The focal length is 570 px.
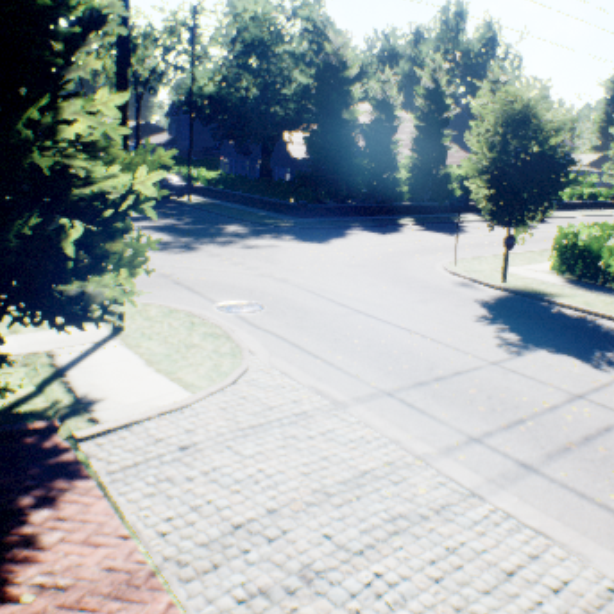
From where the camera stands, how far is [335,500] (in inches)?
265

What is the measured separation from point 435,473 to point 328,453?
137cm

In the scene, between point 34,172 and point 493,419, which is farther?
point 493,419

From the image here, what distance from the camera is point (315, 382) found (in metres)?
9.97

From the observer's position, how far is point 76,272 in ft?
25.4

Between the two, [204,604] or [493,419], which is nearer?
[204,604]

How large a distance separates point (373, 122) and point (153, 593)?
32.9 m

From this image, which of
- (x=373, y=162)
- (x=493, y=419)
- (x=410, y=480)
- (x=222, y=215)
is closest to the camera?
(x=410, y=480)

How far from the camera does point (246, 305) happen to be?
47.4 ft

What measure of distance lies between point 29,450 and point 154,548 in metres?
2.54

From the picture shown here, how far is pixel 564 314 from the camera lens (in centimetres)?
1463

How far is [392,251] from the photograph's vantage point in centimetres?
2277

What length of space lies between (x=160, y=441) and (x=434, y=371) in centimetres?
487

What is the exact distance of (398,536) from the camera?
241 inches

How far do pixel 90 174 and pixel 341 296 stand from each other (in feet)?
29.7

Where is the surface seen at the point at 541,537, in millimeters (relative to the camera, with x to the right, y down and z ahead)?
(2456, 2343, 6124)

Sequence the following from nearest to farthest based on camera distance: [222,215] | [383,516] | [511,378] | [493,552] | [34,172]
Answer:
[493,552], [383,516], [34,172], [511,378], [222,215]

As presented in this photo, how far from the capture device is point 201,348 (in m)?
11.2

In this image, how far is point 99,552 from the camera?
605 cm

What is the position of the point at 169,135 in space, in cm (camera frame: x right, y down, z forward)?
(-1693, -2174, 7161)

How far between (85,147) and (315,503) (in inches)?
219

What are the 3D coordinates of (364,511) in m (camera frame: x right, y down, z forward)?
(0.66, 2.12, 6.54)

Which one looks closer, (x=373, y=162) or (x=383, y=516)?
(x=383, y=516)
